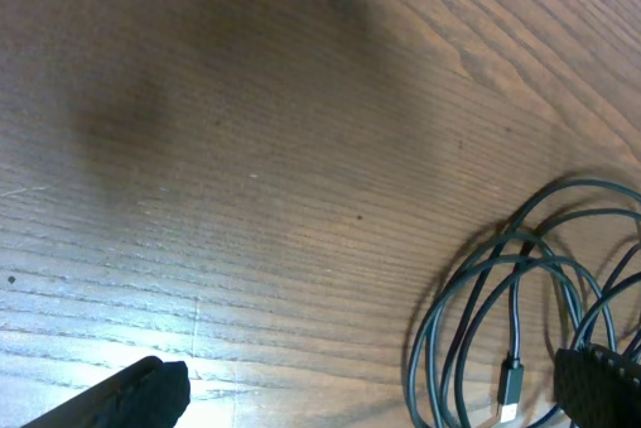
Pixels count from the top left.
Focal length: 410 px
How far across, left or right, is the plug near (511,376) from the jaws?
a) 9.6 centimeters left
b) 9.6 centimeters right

b

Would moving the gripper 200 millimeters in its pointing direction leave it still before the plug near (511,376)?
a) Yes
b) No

b

